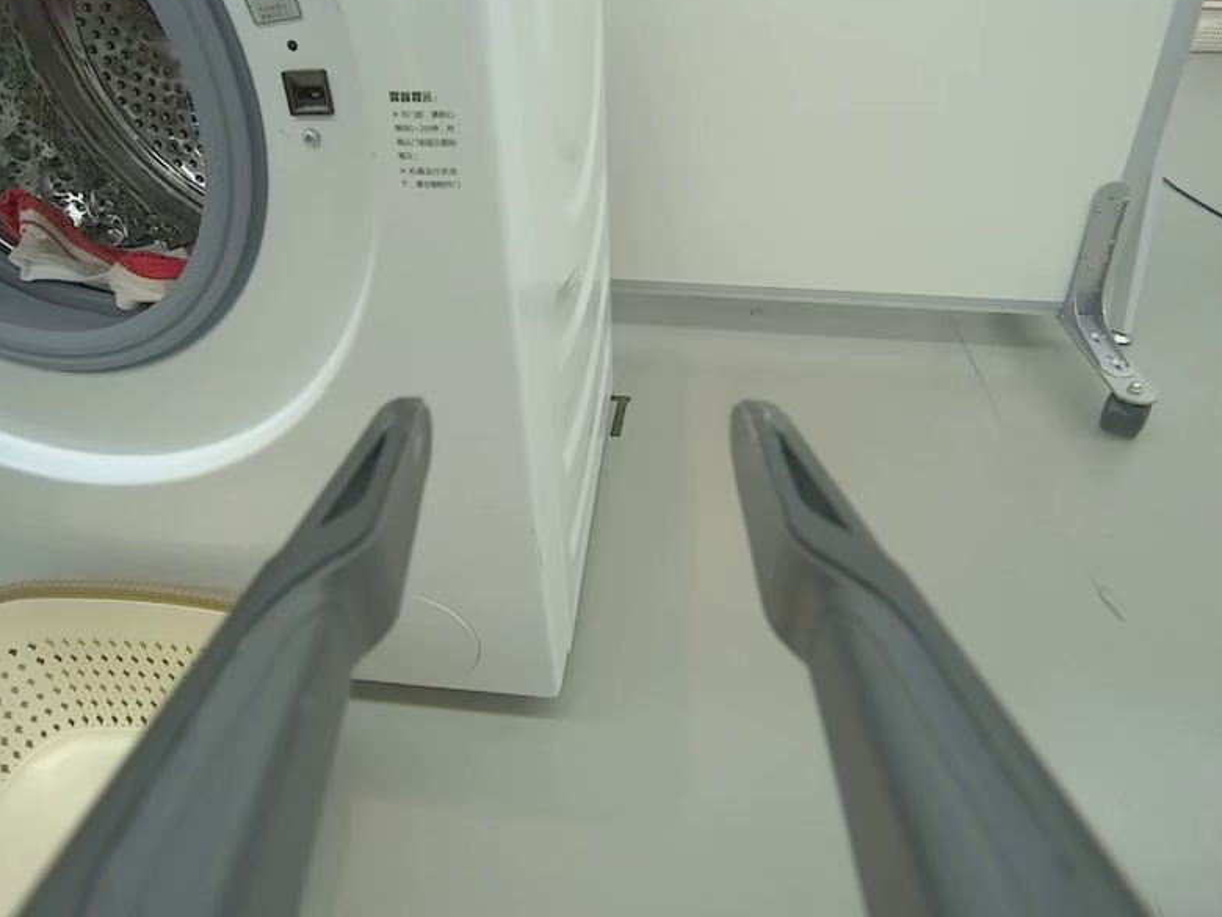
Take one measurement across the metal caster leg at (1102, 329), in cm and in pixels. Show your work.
Real span ~ 25.2 cm
Endpoints: (1088, 219), (1117, 435)
Apparent span = sqrt((1117 - 1088)**2 + (435 - 219)**2) = 218 px
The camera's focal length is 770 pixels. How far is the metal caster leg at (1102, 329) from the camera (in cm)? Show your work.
Distance = focal length * real span / apparent span = 770 * 25.2 / 218 = 89.0 cm
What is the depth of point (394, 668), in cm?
57.5
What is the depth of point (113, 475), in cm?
50.0
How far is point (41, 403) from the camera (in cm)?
49.8
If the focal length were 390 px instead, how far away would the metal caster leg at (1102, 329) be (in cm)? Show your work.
Distance = focal length * real span / apparent span = 390 * 25.2 / 218 = 45.1 cm
